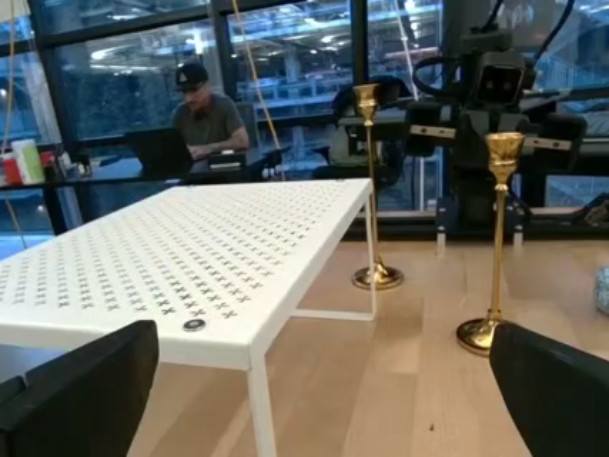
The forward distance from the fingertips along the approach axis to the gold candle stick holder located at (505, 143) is 0.341 m.
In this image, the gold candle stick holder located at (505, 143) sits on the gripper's right.
